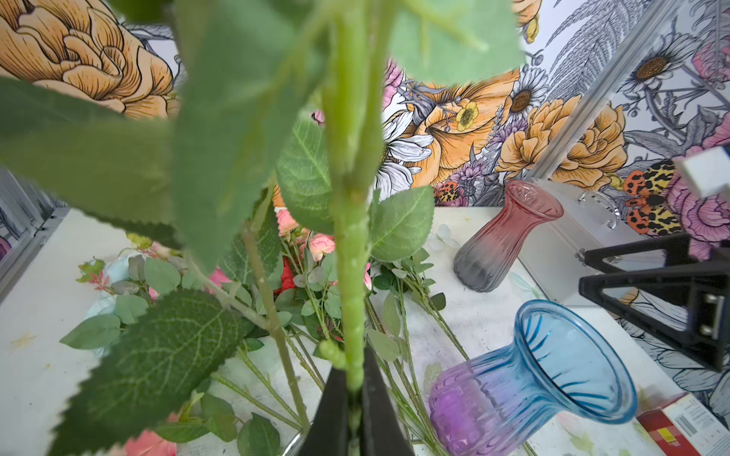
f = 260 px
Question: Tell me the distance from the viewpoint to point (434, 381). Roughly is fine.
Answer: Roughly 16 inches.

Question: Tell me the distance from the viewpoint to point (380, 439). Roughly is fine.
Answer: Roughly 2 inches.

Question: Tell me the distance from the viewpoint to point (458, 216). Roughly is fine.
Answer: Roughly 30 inches.

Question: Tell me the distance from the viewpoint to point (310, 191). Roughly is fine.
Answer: Roughly 5 inches.

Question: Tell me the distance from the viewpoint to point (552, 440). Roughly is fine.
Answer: Roughly 15 inches.

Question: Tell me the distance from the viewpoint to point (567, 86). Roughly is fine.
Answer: Roughly 25 inches.

